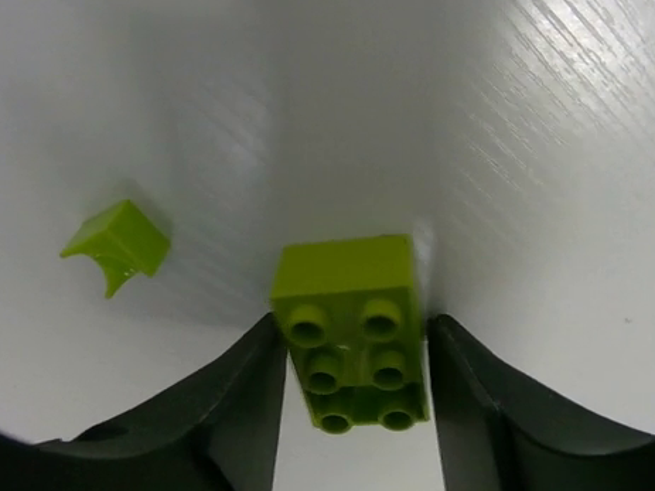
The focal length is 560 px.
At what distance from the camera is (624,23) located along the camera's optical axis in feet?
0.322

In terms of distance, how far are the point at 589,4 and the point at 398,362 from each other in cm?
8.4

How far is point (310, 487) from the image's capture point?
20.2 cm

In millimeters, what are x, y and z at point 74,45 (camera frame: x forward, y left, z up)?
(113, 50, 40)

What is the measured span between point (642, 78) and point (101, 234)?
11.9 centimetres

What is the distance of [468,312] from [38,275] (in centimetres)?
11.4

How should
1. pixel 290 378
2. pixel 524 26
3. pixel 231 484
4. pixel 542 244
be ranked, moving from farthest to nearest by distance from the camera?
1. pixel 290 378
2. pixel 542 244
3. pixel 524 26
4. pixel 231 484

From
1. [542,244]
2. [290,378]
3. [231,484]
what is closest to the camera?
[231,484]

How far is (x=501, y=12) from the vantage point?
0.100 metres

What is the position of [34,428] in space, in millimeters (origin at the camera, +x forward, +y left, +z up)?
(195, 99, -62)

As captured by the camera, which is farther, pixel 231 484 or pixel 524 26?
pixel 524 26

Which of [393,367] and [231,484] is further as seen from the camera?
[393,367]

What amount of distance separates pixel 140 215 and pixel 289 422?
0.277 feet

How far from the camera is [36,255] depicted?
0.147 meters

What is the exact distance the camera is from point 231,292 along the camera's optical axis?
0.487 feet

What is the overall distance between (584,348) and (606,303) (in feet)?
0.056

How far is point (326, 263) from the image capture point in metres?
0.128

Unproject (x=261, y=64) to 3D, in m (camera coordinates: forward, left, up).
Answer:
(0.111, 0.013, 0.036)

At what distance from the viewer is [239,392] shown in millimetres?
92

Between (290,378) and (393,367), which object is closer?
(393,367)

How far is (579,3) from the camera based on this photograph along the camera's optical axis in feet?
0.319

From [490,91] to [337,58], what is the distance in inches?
1.22

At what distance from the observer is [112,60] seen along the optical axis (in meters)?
0.114
